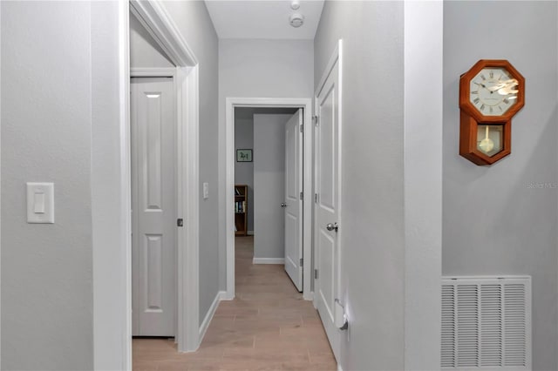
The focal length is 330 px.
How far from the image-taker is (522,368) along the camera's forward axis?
1.60 metres

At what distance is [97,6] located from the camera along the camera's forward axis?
1.06m

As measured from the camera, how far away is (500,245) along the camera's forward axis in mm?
1628

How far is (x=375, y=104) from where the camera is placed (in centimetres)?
138

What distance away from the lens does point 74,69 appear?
1.03 meters

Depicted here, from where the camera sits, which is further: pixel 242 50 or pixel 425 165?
pixel 242 50

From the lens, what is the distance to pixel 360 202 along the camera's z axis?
5.30 ft

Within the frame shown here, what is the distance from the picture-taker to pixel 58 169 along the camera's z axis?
104 centimetres

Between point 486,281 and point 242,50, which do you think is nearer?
point 486,281

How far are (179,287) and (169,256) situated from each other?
277 millimetres

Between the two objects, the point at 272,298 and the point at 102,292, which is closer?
the point at 102,292

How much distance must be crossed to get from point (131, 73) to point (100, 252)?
5.86 ft

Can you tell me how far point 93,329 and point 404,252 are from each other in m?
1.03

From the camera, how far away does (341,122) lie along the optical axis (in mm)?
2014

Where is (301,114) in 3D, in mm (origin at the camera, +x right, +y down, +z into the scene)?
(232, -740, 3438)

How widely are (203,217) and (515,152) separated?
2.06 m

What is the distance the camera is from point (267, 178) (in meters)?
4.80

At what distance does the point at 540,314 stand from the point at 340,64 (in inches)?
66.6

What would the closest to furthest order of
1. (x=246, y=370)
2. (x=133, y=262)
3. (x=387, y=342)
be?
(x=387, y=342), (x=246, y=370), (x=133, y=262)

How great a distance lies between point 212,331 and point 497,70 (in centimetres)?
258

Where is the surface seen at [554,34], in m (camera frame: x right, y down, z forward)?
(1.38, -0.76, 1.66)

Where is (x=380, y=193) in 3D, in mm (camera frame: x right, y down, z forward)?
(404, 33, 1312)

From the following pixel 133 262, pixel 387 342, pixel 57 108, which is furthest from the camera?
pixel 133 262
